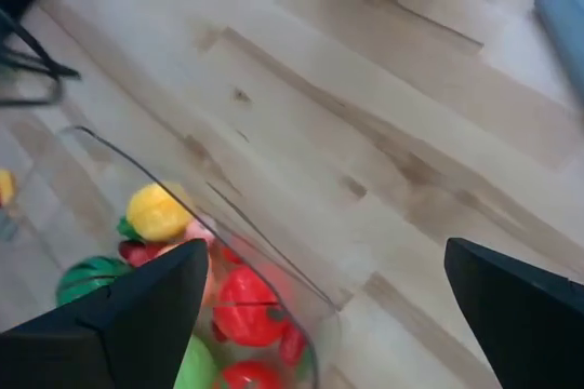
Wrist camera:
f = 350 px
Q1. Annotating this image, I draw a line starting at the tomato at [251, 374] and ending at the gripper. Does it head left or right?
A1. right

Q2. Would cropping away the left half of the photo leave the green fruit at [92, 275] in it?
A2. no

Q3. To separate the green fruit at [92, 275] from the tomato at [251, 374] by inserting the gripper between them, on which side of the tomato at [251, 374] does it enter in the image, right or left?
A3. left

